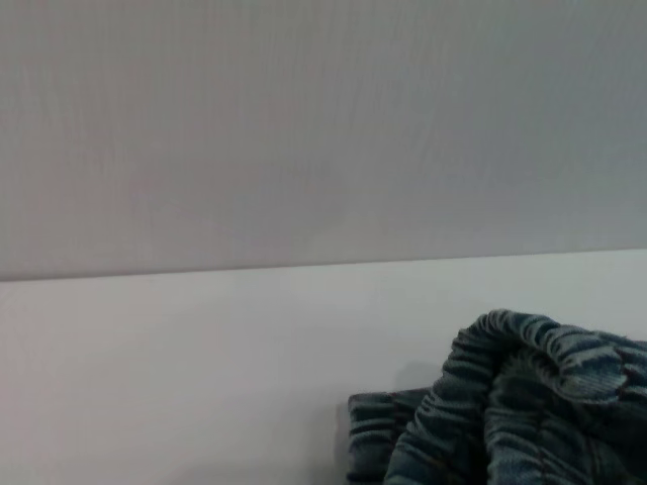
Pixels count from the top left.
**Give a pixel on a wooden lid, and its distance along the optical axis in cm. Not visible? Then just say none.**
none

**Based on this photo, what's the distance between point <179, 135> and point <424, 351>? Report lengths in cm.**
17.1 centimetres.

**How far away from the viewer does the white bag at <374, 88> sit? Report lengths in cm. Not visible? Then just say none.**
none

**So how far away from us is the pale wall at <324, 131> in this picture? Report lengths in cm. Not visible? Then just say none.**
30.3 centimetres.

